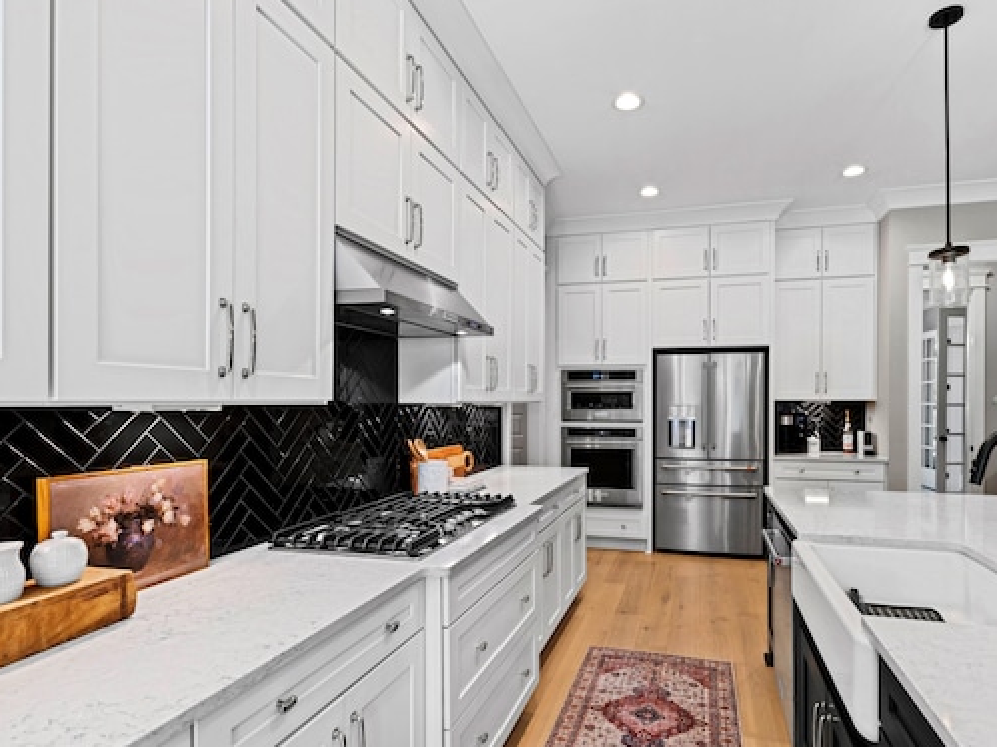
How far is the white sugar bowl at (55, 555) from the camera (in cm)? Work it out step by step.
Edges: (29, 558), (89, 558)
Real size ≈ 11.1 cm
Size in pixels = 89 − 29 = 60 px
Focal length ≈ 560 px
Depth = focal length × real size / size in pixels = 560 × 11.1 / 60 = 103.6 cm
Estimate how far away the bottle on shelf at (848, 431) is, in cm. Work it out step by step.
Edges: (847, 409), (847, 454)
Real size ≈ 37.1 cm
Size in pixels = 454 − 409 = 45 px
Depth = focal length × real size / size in pixels = 560 × 37.1 / 45 = 461.7 cm
